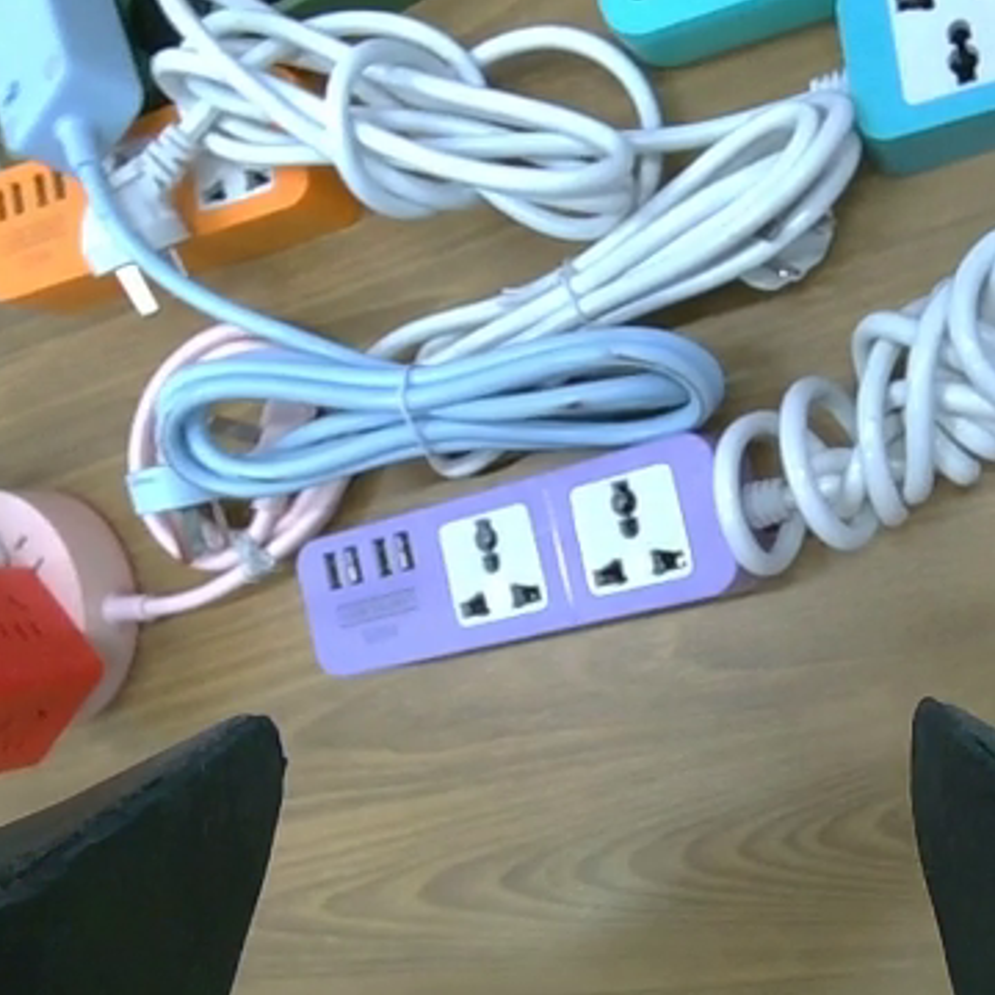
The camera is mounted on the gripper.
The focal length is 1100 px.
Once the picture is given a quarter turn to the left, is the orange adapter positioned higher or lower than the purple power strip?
lower

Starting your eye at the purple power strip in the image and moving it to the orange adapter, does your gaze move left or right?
left

